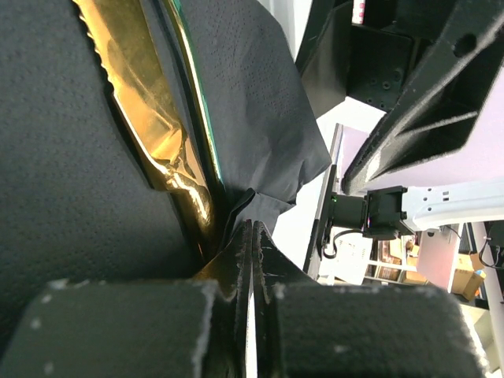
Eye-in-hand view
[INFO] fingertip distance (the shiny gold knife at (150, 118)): 8.4 centimetres
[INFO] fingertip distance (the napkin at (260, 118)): 5.3 centimetres
